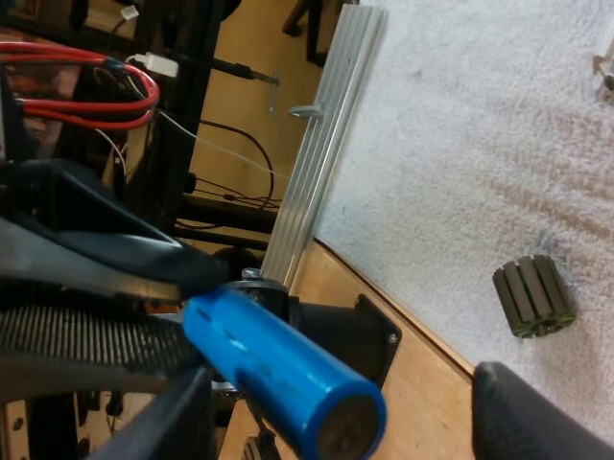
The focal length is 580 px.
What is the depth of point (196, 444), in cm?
9.4
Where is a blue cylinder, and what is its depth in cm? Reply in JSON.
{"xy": [322, 406], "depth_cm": 10.0}
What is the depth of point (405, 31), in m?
0.589
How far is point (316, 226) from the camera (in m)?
0.682
